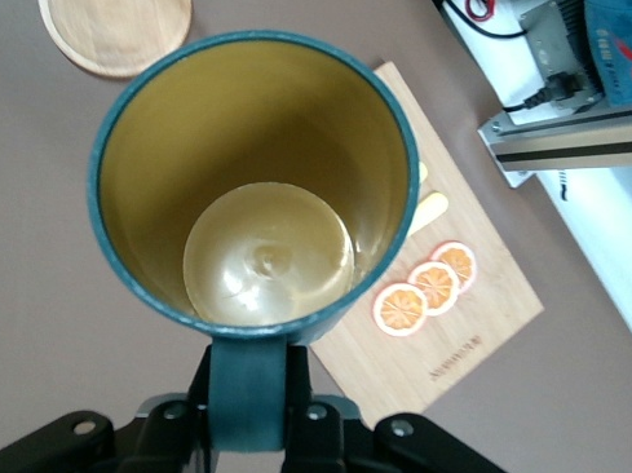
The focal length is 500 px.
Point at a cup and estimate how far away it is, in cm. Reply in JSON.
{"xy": [244, 107], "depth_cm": 15.3}
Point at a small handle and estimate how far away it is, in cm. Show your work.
Position in the image: (247, 379)
Edge pixels: (210, 393), (285, 395)
Apparent size = √((285 - 210)² + (395 - 393)²) = 75 px
Real size ≈ 1.8 cm
Depth = focal length × real size / apparent size = 500 × 1.8 / 75 = 12.0 cm
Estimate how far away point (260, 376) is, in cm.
12.2
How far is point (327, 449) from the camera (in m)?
0.101
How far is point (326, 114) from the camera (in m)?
0.148
